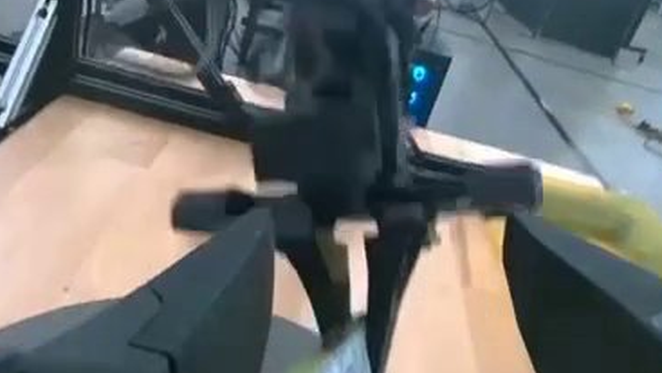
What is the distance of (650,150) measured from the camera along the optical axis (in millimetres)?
3669

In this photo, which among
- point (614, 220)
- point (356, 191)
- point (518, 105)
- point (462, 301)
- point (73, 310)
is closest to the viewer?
point (356, 191)

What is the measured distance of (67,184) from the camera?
0.544 meters

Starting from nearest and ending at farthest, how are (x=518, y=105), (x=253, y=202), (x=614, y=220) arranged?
(x=253, y=202)
(x=614, y=220)
(x=518, y=105)

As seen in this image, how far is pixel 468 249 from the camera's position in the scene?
631 mm

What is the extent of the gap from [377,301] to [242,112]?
44.7 cm

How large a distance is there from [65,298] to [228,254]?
39.5 cm

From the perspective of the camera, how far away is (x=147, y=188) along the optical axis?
57.0cm

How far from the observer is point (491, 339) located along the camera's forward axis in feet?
1.697

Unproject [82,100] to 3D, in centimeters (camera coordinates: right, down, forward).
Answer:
(-29.2, -10.2, 68.2)

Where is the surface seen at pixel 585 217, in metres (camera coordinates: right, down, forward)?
(0.309, 0.037, 0.707)

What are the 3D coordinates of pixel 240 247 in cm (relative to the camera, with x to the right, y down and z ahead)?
(-1.4, 0.9, 8.9)

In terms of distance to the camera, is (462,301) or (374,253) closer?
(374,253)

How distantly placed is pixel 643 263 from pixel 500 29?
481.2cm

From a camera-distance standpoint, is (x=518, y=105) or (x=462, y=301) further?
(x=518, y=105)

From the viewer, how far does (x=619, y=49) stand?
4.842 metres

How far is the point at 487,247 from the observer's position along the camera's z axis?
2.114 ft

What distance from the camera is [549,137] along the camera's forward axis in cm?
338.9

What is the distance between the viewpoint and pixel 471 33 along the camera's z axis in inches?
189.64

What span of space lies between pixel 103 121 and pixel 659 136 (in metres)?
4.115

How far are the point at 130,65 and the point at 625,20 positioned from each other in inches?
195.26

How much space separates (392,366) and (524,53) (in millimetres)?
4738

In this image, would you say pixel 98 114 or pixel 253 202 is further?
pixel 98 114
